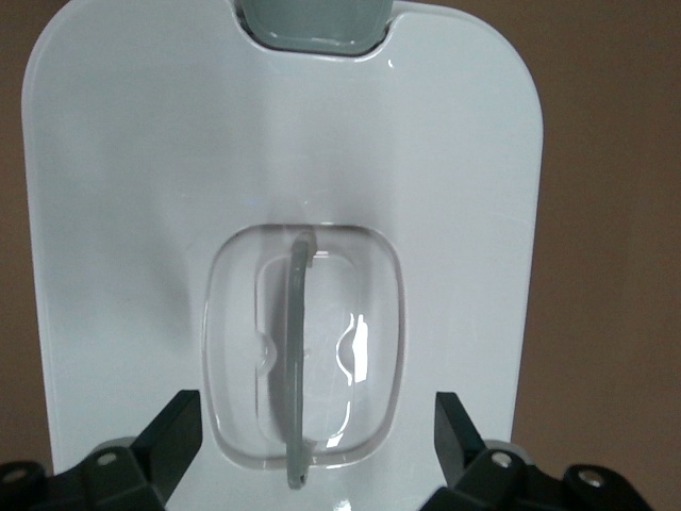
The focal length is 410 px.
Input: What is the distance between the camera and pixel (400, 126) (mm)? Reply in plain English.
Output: 187 mm or so.
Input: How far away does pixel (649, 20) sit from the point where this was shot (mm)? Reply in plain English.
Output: Close to 367 mm.
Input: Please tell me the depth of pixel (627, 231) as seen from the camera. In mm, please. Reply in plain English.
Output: Roughly 399 mm.
